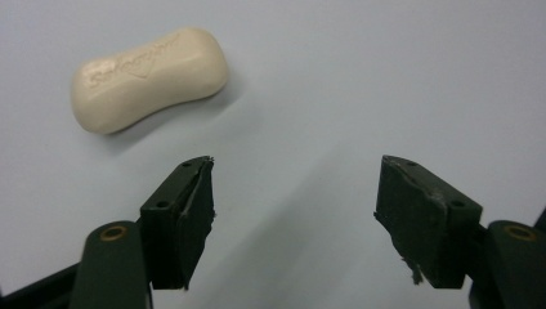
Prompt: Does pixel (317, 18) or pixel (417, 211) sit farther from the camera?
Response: Pixel (317, 18)

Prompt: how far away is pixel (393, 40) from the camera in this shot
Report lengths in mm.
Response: 192 millimetres

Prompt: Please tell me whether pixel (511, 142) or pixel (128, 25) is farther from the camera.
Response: Pixel (128, 25)

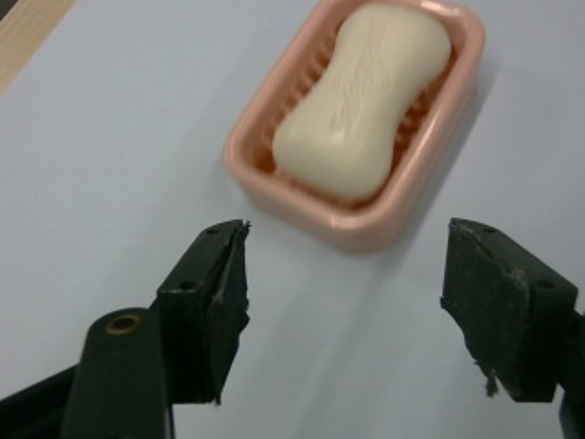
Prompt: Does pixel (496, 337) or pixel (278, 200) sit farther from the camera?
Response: Pixel (278, 200)

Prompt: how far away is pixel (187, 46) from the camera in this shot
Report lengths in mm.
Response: 261 millimetres

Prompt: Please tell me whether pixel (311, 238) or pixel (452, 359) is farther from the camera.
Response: Pixel (311, 238)

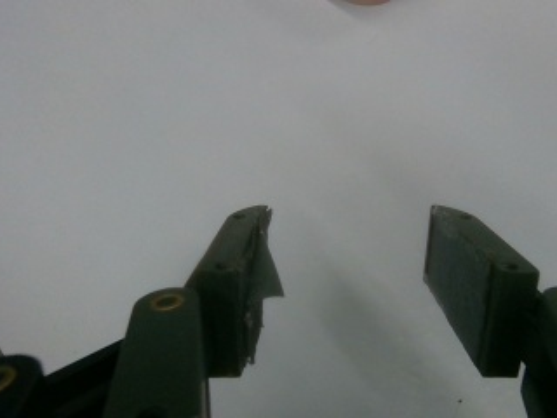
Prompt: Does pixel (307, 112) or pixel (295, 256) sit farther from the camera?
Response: Pixel (307, 112)

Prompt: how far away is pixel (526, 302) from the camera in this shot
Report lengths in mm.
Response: 68 millimetres

